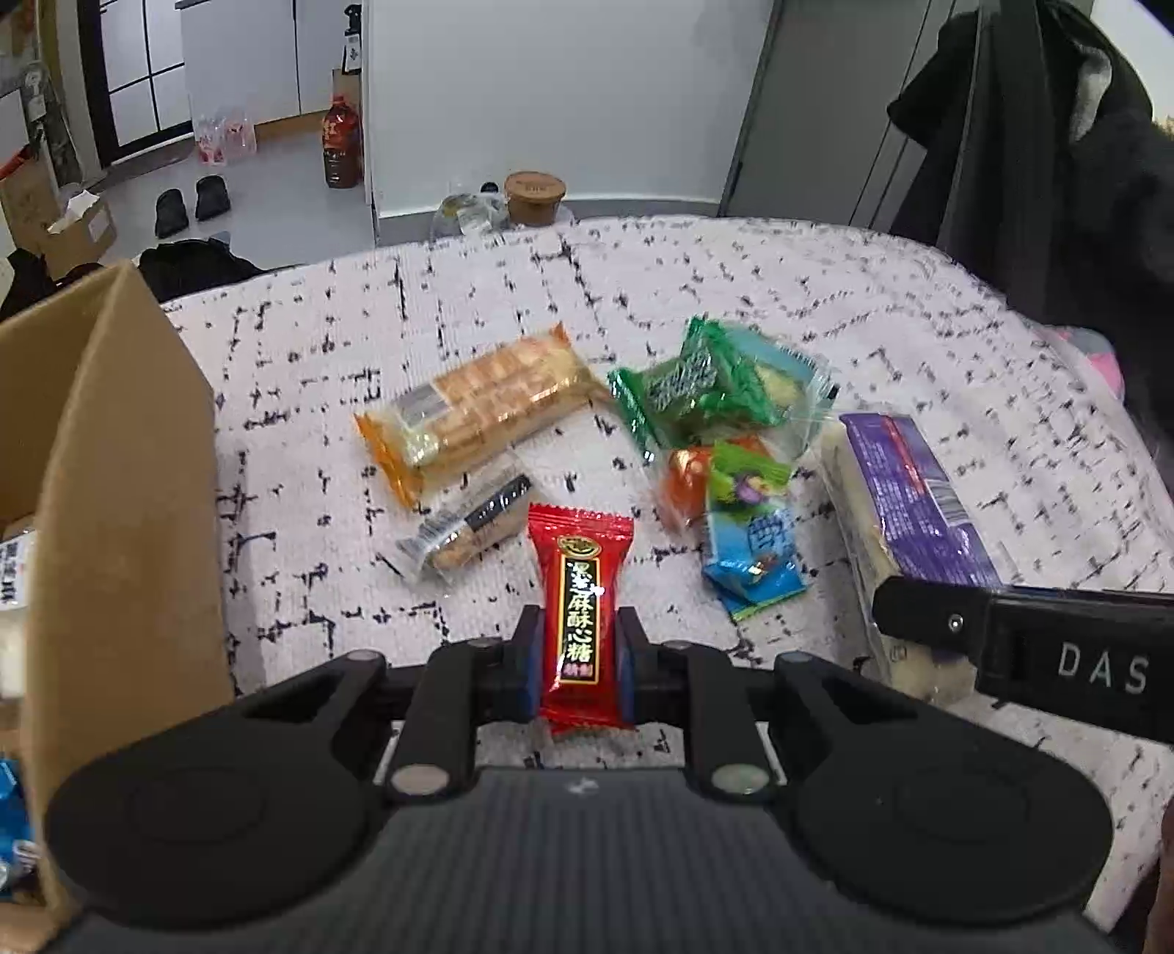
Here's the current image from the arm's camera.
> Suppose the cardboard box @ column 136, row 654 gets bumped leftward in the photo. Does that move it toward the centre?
No.
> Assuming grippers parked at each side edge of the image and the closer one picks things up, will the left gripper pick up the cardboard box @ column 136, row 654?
Yes.
